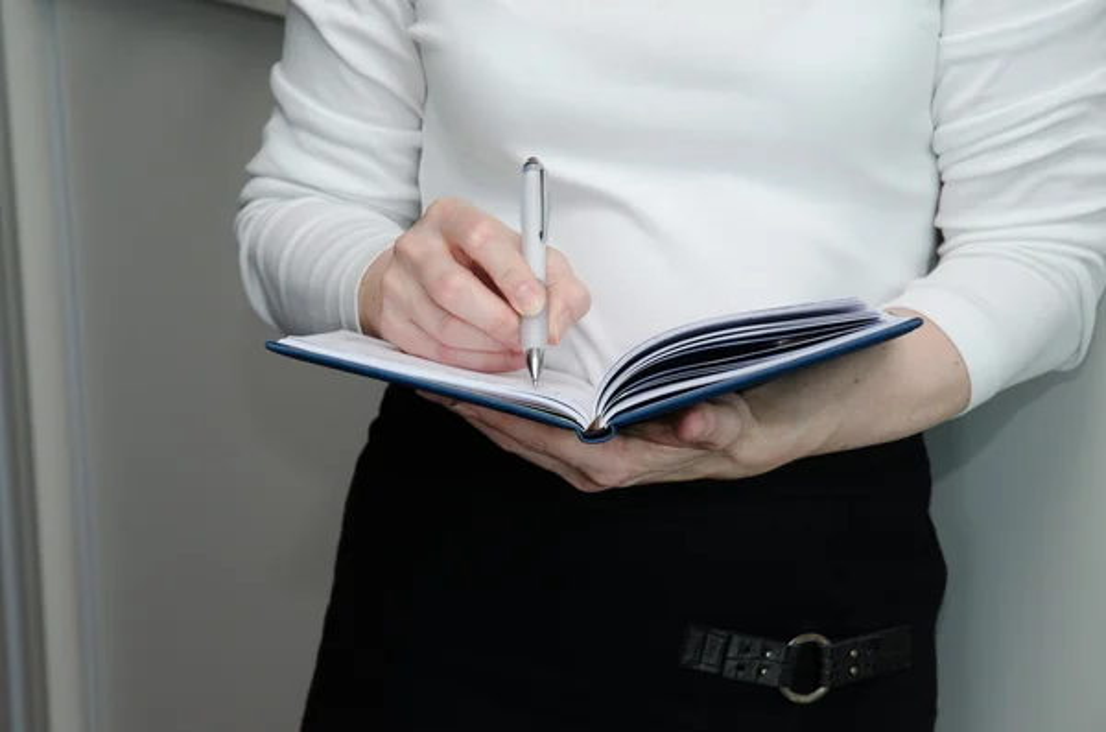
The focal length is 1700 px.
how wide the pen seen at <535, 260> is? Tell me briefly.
About 0.9 cm.
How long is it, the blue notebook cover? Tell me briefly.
I'd say 28.8 cm.
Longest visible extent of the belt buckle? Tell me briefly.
close to 4.0 cm
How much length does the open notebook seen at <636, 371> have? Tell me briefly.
It measures roughly 29.4 cm.
